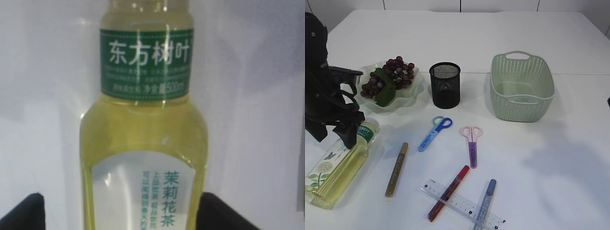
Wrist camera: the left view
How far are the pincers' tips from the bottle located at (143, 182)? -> 15 millimeters
